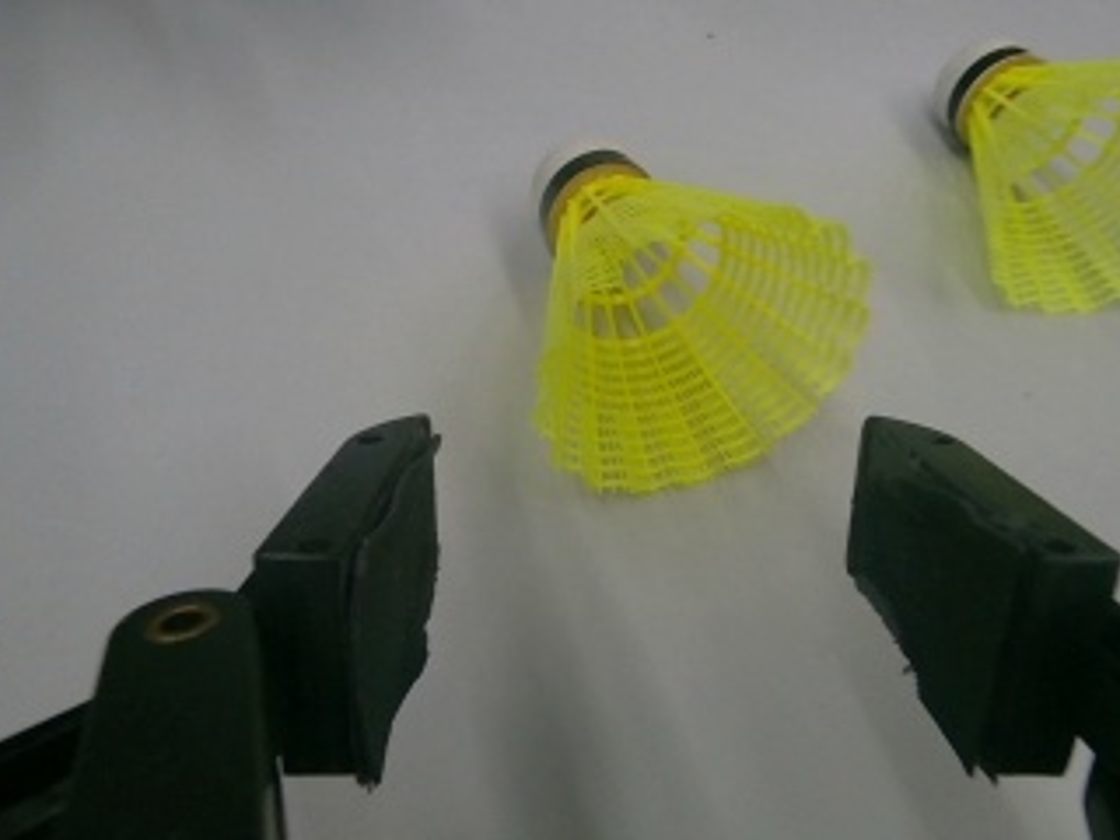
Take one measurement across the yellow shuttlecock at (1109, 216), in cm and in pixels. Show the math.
Real span ≈ 5.8 cm
Edges: (1107, 301), (1114, 59)
Span in the image = √((1114 − 1107)² + (301 − 59)²) = 242 px
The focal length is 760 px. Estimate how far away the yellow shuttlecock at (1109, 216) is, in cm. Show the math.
Depth = focal length × real span / span in the image = 760 × 5.8 / 242 = 18.2 cm
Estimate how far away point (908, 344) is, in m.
0.185
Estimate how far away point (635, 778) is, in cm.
13.0
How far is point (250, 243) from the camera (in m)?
0.178
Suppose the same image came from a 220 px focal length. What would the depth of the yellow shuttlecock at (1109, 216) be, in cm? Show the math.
Depth = focal length × real span / span in the image = 220 × 5.8 / 242 = 5.3 cm
